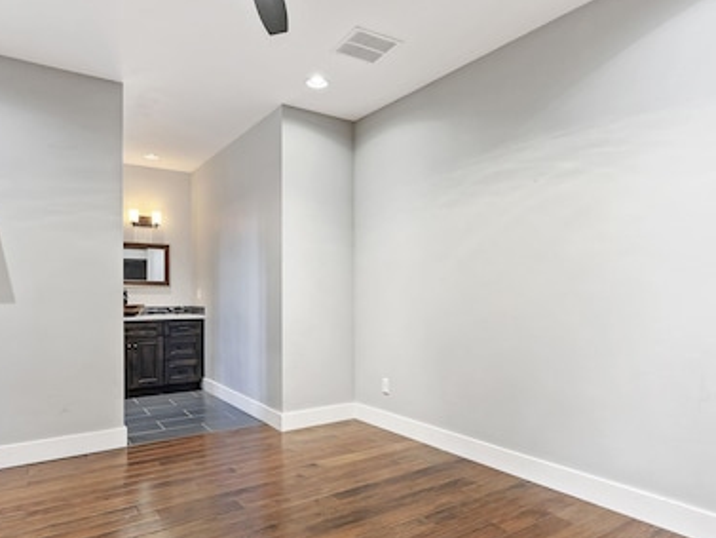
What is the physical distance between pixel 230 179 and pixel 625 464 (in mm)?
4467

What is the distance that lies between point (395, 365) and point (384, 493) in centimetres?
141

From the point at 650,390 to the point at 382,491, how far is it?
1.60 m

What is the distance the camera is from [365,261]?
177 inches

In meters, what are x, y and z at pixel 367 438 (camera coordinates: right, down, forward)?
(0.08, 1.40, 3.88)

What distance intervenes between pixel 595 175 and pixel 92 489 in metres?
3.51

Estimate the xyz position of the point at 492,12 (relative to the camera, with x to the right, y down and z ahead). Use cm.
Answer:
(80, -150, 295)

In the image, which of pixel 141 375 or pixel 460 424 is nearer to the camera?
pixel 460 424

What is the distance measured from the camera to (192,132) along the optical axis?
5.01 m

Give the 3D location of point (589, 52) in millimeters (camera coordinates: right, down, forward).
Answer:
(1323, -1219, 2822)

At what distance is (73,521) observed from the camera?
2481 mm

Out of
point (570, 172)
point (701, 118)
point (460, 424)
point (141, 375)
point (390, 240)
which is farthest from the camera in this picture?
point (141, 375)

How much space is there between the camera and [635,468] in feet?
8.13

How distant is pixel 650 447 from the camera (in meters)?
2.43

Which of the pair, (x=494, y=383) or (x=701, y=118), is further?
(x=494, y=383)

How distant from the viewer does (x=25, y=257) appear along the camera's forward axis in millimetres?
3442

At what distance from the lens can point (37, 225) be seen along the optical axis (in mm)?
3501

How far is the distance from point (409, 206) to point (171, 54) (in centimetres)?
204

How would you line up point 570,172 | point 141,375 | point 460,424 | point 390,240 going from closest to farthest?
1. point 570,172
2. point 460,424
3. point 390,240
4. point 141,375

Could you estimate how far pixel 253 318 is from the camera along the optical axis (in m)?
4.75

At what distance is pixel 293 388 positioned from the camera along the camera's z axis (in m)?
4.19

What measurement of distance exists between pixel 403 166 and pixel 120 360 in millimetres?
2758

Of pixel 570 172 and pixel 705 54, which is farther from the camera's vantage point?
pixel 570 172
